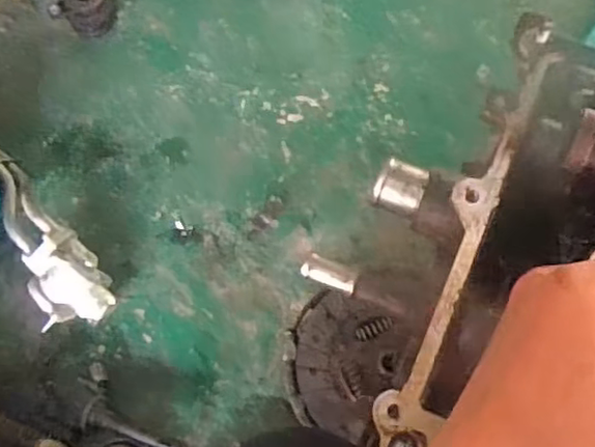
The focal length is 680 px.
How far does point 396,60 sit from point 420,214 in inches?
25.72

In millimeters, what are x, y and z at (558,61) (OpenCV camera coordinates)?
(128, -80, 333)

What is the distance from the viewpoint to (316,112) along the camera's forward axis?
37.18 inches

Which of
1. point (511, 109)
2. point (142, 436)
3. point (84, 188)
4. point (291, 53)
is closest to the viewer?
point (511, 109)

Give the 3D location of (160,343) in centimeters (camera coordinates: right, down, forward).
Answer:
(-16.4, 14.4, 80.5)

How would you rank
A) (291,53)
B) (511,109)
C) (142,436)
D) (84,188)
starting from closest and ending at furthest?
(511,109)
(142,436)
(84,188)
(291,53)

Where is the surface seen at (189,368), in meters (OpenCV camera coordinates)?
(-0.128, 0.171, 0.794)

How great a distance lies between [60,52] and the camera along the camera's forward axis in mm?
995

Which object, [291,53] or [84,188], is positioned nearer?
[84,188]

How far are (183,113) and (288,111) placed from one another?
5.69 inches

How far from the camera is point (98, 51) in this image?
977mm

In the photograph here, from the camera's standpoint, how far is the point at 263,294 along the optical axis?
32.93 inches

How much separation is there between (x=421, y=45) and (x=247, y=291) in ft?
1.501

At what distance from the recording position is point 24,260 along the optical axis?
770 millimetres

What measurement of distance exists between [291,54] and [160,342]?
0.459m

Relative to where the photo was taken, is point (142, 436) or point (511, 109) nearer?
point (511, 109)

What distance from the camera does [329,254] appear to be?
85.2cm

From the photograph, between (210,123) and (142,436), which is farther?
(210,123)

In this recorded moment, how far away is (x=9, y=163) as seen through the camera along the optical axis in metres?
0.863

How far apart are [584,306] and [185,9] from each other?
91.4 centimetres

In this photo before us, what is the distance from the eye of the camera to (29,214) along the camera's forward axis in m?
0.792

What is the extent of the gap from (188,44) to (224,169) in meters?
0.207

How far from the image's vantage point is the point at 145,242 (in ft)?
2.811
